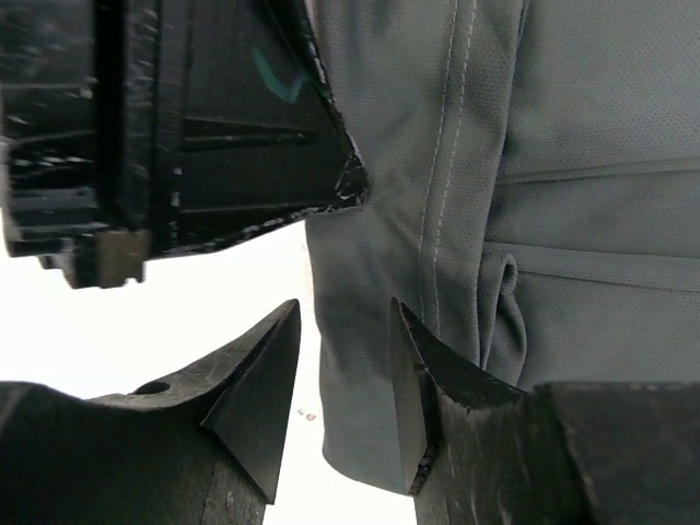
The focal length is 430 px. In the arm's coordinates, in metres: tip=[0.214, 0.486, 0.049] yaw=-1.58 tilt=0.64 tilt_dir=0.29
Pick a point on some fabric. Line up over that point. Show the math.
Fabric: at (526, 131)
Where the gripper would land: (356, 294)
Gap right in the image ~ 0.057 m
Gap up in the image ~ 0.061 m
Image right, in the arm's axes = (cos(yaw), sin(yaw)) = (cos(-1.58), sin(-1.58)) = (-0.009, -1.000)
Image up, in the arm's axes = (-sin(yaw), cos(yaw)) = (1.000, -0.009)
Move = gap right * image right + gap up * image up = 0.057 * (-0.009, -1.000) + 0.061 * (1.000, -0.009) = (0.060, -0.058) m
New position = tip + move = (0.214, 0.486) + (0.060, -0.058) = (0.274, 0.428) m
Distance to move = sqrt(0.060**2 + (-0.058)**2) = 0.083 m
Lined up already (within 0.02 m)? 0.083 >= 0.02, so no
